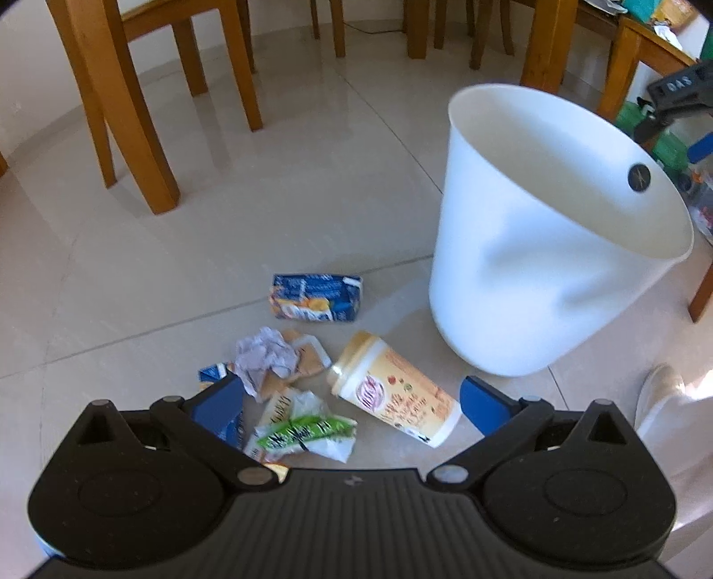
Locate a white bin and estimate the distance from the camera (cm). If something is missing from the image, reply 'NOT_FOUND'.
x=548, y=250, 17.1 cm
Quick one: depth of the blue carton at x=317, y=297, in cm? If something is missing from the image, reply 'NOT_FOUND'.
37.4 cm
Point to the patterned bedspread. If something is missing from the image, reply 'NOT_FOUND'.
NOT_FOUND
Find the yellow paper cup. Give the pixel, then the depth in cm. If something is missing from the image, reply 'NOT_FOUND'.
x=392, y=388, 28.1 cm
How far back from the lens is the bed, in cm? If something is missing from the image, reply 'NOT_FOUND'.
NOT_FOUND
Between the point at x=144, y=206 and the green-and-white wrapper at x=308, y=430, what's the distance, in cm? If something is missing from the image, reply 'NOT_FOUND'.
55.6 cm
